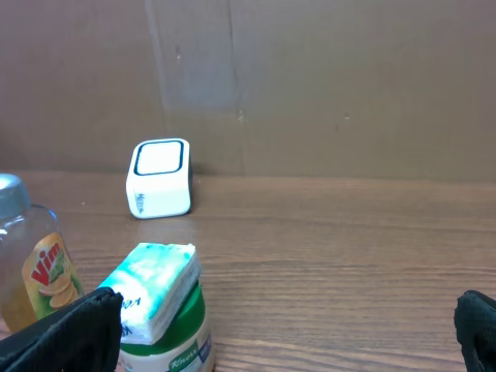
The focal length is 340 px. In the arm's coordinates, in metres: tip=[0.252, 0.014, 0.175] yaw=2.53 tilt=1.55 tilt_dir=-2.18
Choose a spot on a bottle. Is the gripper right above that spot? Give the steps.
Bottle: pixel (23, 257)
Spot straight below the gripper: below the image
Offset right in the image: about -0.210 m
Offset up in the image: about 0.132 m
Image right, in the arm's axes = (cos(yaw), sin(yaw)) = (cos(2.53), sin(2.53)) = (-0.819, 0.574)
Image up, in the arm's axes = (-sin(yaw), cos(yaw)) = (-0.574, -0.819)
Move = offset right * image right + offset up * image up = -0.210 * (-0.819, 0.574) + 0.132 * (-0.574, -0.819) = (0.096, -0.229) m
New position = tip + move = (0.252, 0.014) + (0.096, -0.229) = (0.348, -0.215) m
Distance to move = sqrt(0.096^2 + (-0.229)^2) = 0.248 m
Lined up (within 0.02 m)? 0.248 >= 0.02, so no
